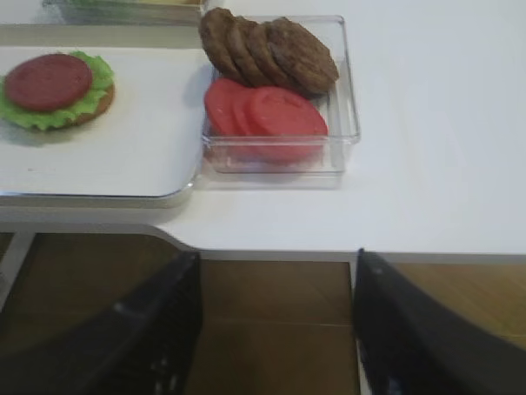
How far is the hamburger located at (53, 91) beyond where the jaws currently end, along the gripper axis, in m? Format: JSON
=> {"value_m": 0.327}
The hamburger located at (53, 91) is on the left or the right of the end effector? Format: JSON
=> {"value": "left"}
